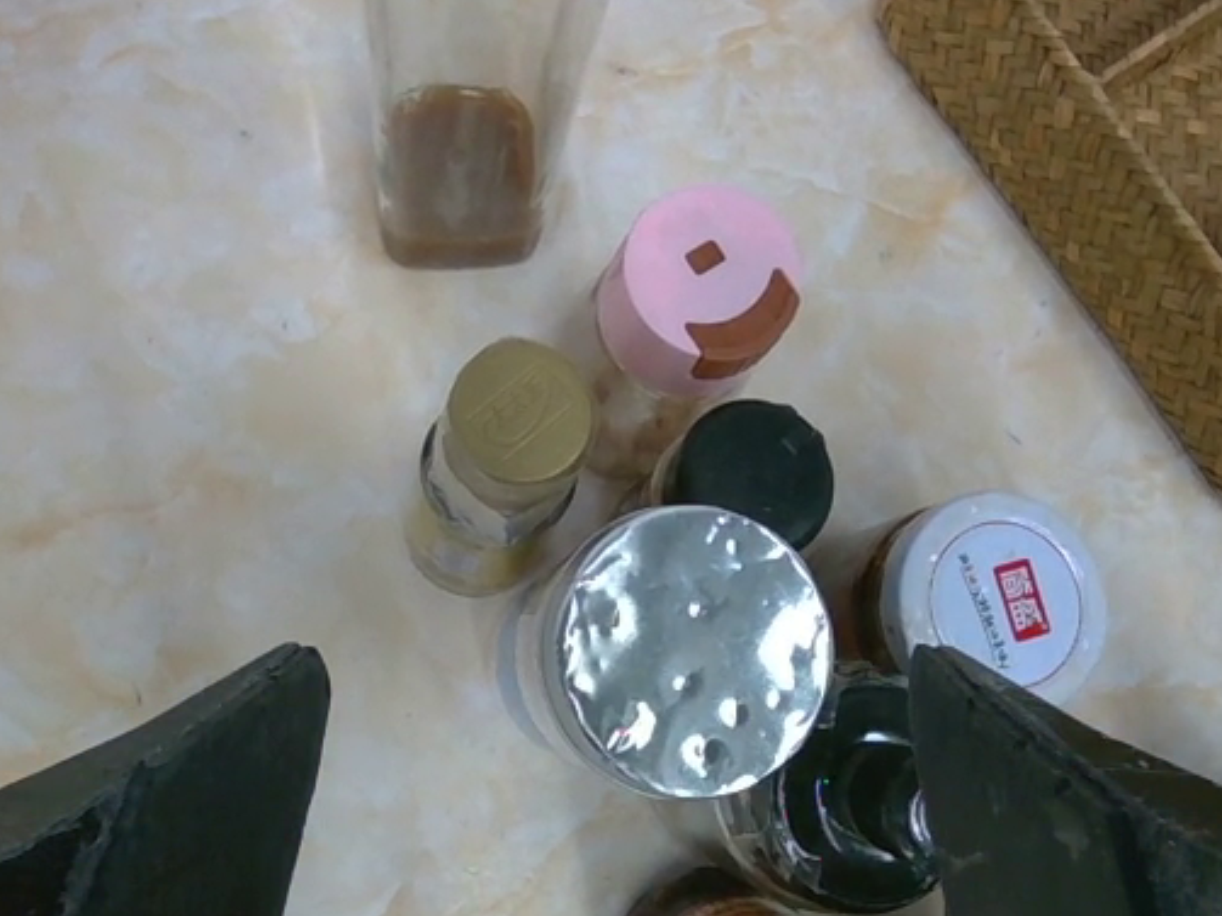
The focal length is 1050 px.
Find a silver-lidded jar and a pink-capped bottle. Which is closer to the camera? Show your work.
Silver-lidded jar: pixel (662, 654), depth ≈ 20.1 cm
Pink-capped bottle: pixel (698, 290), depth ≈ 26.0 cm
Depths: 20.1 < 26.0
Answer: silver-lidded jar
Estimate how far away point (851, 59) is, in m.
0.404
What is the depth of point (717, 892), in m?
0.307
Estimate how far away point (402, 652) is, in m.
0.338
